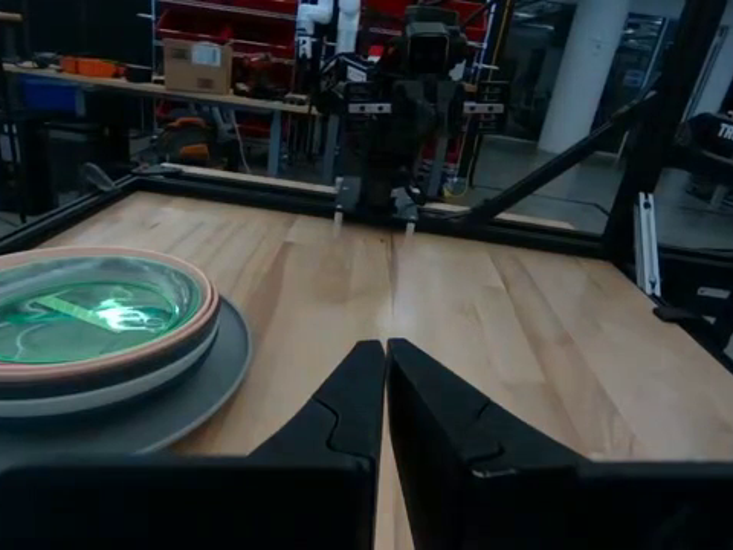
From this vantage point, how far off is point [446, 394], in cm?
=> 7.8 cm
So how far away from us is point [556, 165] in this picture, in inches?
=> 29.0 in
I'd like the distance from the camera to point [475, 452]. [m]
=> 0.061 m
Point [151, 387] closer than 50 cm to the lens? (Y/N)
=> Y
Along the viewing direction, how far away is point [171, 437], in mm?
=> 298 mm
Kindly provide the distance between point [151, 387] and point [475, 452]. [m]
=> 0.282 m
